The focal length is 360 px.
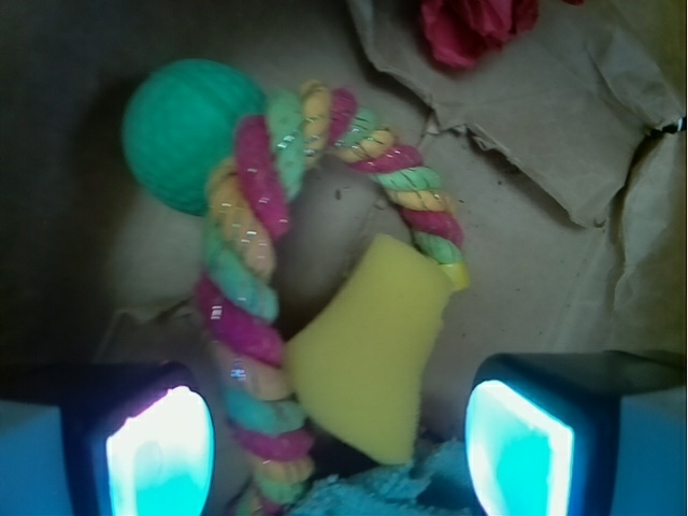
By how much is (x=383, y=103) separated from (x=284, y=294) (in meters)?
0.075

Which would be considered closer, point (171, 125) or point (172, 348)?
point (171, 125)

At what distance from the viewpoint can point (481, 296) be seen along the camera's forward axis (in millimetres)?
133

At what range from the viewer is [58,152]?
0.097 metres

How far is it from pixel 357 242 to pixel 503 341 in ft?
0.228

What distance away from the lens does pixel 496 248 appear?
133 mm

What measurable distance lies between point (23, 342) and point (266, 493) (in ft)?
0.271

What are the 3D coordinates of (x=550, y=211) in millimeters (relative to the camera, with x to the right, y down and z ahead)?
(88, -20, 135)

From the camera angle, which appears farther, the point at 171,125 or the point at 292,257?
the point at 292,257

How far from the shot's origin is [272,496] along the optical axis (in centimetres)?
9.3

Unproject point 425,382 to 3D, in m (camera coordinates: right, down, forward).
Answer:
(0.037, 0.045, 0.131)

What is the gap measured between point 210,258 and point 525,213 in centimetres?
11.9

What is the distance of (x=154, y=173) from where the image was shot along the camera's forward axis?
82 millimetres

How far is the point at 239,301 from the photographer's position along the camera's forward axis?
0.075 metres

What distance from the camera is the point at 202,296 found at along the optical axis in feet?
0.247

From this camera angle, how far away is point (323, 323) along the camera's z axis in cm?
9.3

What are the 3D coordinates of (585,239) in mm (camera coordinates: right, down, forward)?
(104, -9, 137)

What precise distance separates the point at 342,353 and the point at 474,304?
0.221 ft

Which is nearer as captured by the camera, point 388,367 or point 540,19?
point 388,367

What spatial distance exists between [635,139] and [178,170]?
6.93 inches

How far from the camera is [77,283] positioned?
0.103 metres
